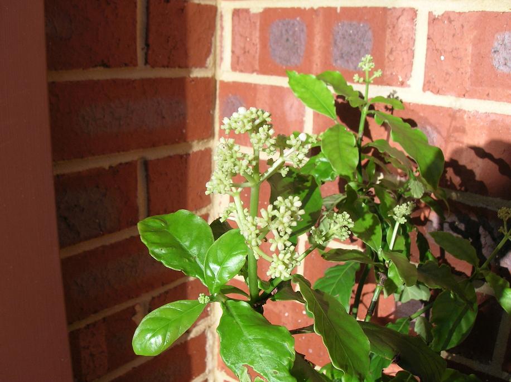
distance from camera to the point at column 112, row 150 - 37.0 inches
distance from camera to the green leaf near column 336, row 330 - 25.7 inches
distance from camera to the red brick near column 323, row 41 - 36.9 inches
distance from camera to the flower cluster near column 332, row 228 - 27.9 inches
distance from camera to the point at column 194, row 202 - 42.0 inches
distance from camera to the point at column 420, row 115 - 34.9 inches
